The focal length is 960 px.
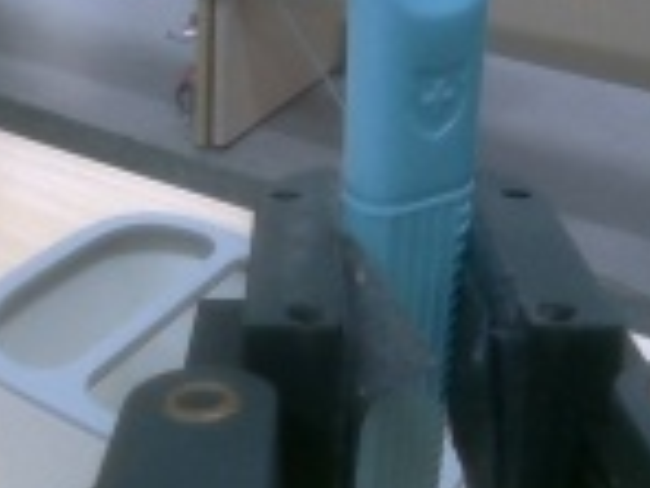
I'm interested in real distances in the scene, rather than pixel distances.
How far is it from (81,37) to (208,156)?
674 mm

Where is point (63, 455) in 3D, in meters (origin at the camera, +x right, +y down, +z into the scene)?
(-0.054, 0.043, 0.197)

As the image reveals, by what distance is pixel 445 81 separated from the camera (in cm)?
8.0

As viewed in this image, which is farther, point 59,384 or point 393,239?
point 59,384

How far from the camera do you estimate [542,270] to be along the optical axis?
0.083 metres

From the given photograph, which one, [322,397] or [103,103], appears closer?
[322,397]

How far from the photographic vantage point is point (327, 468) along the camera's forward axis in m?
0.075

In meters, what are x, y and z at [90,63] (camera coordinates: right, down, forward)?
(-0.545, -0.418, 2.179)

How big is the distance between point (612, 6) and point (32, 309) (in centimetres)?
134.6

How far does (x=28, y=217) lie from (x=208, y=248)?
24.1 centimetres

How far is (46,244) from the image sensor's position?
44.4 cm

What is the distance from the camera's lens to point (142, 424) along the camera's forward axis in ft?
0.222

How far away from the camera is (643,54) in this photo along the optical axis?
143.7cm

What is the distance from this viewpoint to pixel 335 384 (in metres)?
0.074

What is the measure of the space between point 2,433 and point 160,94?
6.300ft

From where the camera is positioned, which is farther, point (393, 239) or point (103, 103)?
point (103, 103)

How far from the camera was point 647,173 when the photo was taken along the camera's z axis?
6.464 feet

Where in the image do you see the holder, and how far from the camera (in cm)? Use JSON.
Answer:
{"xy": [103, 362], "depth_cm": 20.3}
